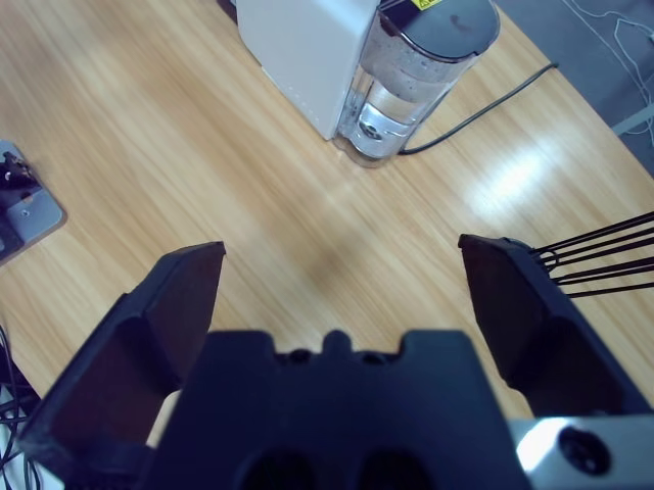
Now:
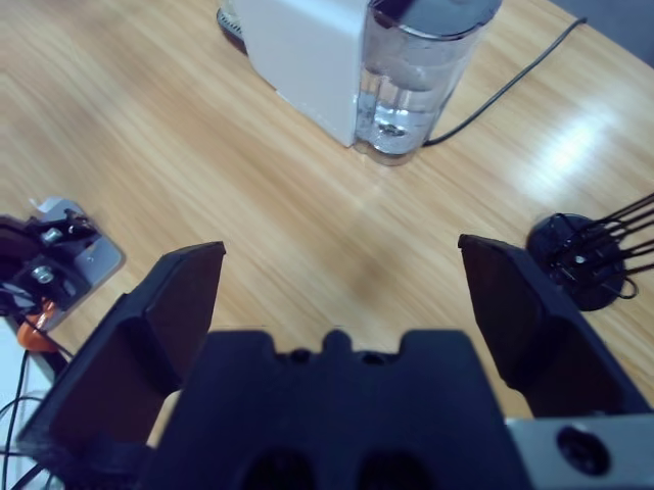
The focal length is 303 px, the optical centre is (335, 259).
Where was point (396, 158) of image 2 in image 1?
[372, 161]
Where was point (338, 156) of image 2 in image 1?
[316, 147]
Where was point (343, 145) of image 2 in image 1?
[323, 137]
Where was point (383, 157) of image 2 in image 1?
[360, 157]
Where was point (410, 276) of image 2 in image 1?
[369, 276]
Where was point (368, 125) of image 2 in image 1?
[351, 123]
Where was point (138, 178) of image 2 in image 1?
[93, 130]
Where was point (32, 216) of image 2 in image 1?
out of view
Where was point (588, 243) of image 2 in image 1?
hidden
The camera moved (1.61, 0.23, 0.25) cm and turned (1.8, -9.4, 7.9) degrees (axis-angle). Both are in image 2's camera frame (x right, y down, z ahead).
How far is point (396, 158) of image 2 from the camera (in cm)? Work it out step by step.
Same point in image 1: (372, 161)
Lens distortion: small
Corrected for the turn = (372, 161) rotated by (-1.8, 9.4, -7.9) degrees = (409, 161)
Shift in x = 409 - 396 = 13 px
Pixels from centre = 409 - 335 = 74 px
Depth = (focal length * move right - pixels from centre * move ahead) / shift = (303 * 1.61 - 74 * 0.25) / 13 = (487.83 - 18.5) / 13 = 469.33 / 13 = 36.1 cm
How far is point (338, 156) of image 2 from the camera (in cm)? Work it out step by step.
Same point in image 1: (316, 147)
Lens distortion: small
Corrected for the turn = (316, 147) rotated by (-1.8, 9.4, -7.9) degrees = (351, 158)
Shift in x = 351 - 338 = 13 px
Pixels from centre = 351 - 335 = 16 px
Depth = (focal length * move right - pixels from centre * move ahead) / shift = (303 * 1.61 - 16 * 0.25) / 13 = (487.83 - 4) / 13 = 483.83 / 13 = 37.2 cm
